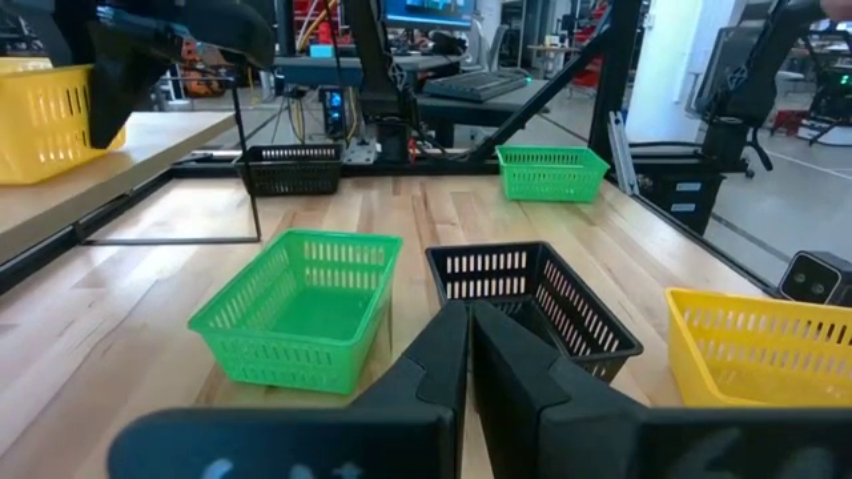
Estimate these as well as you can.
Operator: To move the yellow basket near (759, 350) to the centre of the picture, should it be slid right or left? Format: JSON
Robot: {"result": "left"}
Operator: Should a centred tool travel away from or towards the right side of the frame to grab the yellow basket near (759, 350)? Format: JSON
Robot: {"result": "towards"}
